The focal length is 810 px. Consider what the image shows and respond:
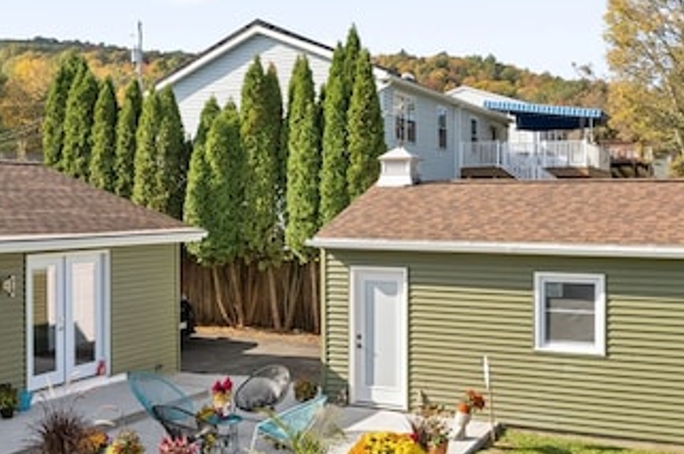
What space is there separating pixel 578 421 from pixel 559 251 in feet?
7.40

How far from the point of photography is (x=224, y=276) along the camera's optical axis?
2121 cm

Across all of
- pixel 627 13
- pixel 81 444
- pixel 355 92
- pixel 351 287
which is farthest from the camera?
pixel 627 13

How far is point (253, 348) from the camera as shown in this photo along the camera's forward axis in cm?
1784

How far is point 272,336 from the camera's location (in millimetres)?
19739

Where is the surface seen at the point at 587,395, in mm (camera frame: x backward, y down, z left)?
(-10945, 2199, -3178)

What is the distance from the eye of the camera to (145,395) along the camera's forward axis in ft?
29.7

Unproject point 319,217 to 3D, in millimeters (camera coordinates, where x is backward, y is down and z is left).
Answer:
(-19200, -229, 552)

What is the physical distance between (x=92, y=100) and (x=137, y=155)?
2406 millimetres

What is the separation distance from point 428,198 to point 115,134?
11.4 metres

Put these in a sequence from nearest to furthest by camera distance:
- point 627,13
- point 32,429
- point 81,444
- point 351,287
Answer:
1. point 81,444
2. point 32,429
3. point 351,287
4. point 627,13

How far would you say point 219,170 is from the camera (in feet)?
65.0

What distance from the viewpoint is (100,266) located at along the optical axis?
12.5m

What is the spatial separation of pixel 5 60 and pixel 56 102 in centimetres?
4996

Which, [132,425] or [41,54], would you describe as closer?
[132,425]

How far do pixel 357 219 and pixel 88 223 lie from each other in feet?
13.9

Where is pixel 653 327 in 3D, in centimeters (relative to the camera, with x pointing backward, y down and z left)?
(-1064, 127, -391)

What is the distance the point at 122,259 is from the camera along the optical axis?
12.9 metres

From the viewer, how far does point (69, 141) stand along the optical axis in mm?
21837

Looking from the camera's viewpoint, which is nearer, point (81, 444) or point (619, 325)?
point (81, 444)

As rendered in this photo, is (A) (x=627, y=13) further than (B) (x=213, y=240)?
Yes

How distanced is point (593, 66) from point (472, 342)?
2897 cm

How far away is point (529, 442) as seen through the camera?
10.8m
